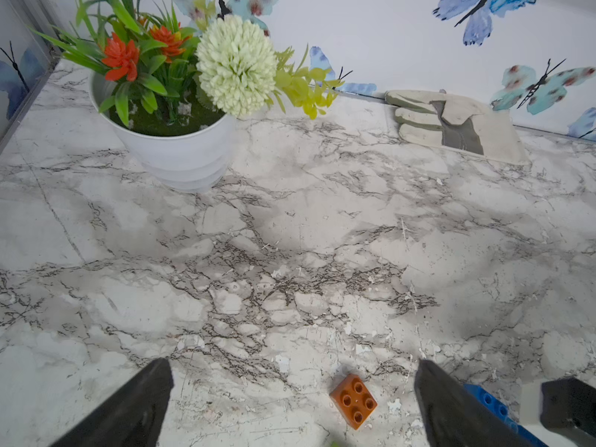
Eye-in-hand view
How far apart, point to point, are the work glove at pixel (455,123) and the orange brick at pixel (354,400)? (Unit: mm) Roughly is fine. Number only.
441
If I'm looking through this camera, how far away is point (499,90)? (Unit: mm) Roughly is fine. Number only.
469
ok so the orange brick at pixel (354,400) and the work glove at pixel (455,123), which one is further away from the camera in this shot
work glove
From where the camera stands, is point (370,120) or the white flower pot at pixel (175,159) closer?
white flower pot at pixel (175,159)
In this photo, does point (170,291) lie less than 600 millimeters from the point the shot was taken from?
Yes
Measure how far the white flower pot at pixel (175,159) and point (370,120) are from each other. (Unit: mm) Roughly is fine. Number only.
325
Guess how far point (135,298) is from the lens. (Unit: mm) Roughly is fine. Number only.
255
In this photo, does point (341,113) lie less than 600 millimeters from the point the shot was taken from?
Yes
